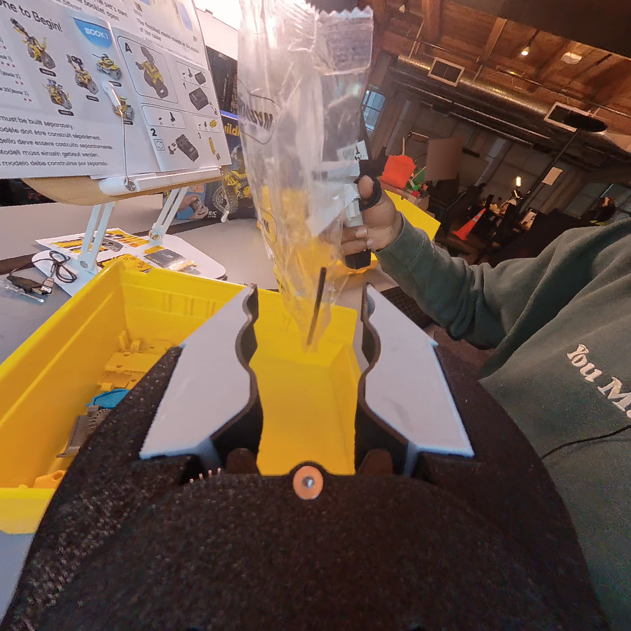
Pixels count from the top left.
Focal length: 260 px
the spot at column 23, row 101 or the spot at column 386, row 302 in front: the spot at column 386, row 302
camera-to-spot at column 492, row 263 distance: 62.1 in
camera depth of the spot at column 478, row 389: 3.0 in
